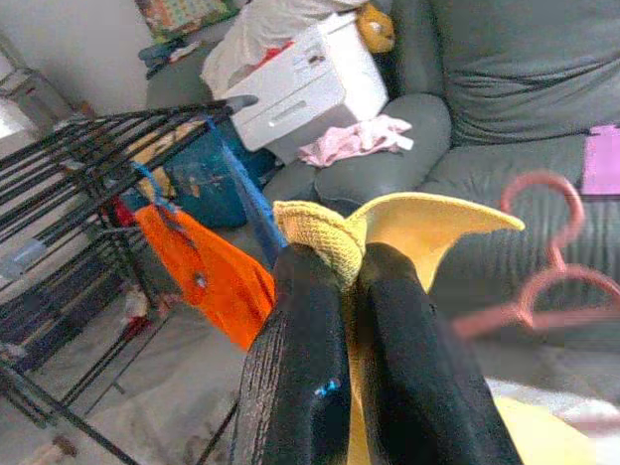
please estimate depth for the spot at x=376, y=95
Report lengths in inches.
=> 51.8 in
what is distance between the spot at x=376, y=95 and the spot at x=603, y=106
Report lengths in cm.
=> 64.0 cm
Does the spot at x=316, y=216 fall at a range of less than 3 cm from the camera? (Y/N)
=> N
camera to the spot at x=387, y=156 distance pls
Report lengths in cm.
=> 103.1 cm
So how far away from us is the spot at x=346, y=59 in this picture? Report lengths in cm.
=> 113.9 cm
